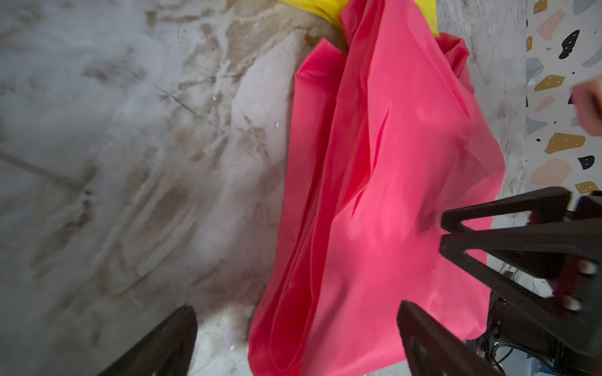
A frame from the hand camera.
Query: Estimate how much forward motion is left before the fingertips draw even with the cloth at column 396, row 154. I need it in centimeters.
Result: Approximately 6.7 centimeters
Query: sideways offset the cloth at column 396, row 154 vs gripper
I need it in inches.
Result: 2.4 inches right
